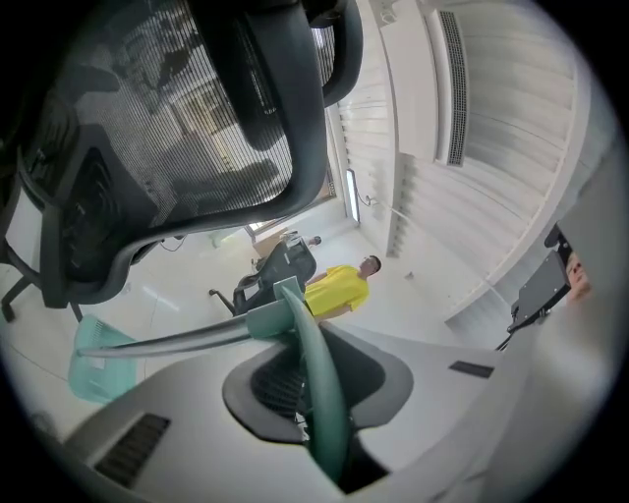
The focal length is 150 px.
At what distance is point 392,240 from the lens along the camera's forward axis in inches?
162.29

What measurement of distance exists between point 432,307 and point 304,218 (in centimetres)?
501.0

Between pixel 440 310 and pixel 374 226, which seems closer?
pixel 440 310

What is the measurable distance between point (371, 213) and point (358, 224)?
1208 millimetres

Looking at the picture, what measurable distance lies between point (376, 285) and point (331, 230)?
9.121ft

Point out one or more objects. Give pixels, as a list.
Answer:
- grey metal shaft (177, 340)
- teal handle (320, 403)
- dustpan (285, 312)
- pale teal pan (97, 352)

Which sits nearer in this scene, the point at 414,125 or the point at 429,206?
the point at 414,125

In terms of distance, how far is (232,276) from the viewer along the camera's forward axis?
2.54 m

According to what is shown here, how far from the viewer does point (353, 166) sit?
13.886 ft

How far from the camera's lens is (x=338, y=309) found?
2.00m

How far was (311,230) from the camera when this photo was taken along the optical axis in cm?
574.6

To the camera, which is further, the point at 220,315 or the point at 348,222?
the point at 348,222

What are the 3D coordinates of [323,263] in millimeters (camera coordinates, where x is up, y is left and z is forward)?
(-491, -249, 5058)

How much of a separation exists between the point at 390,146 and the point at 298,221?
12.332ft

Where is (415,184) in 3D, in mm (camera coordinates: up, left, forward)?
(1310, -1972, 2514)

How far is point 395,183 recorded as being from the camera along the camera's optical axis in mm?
2778

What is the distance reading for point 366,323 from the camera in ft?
11.73

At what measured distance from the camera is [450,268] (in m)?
2.52
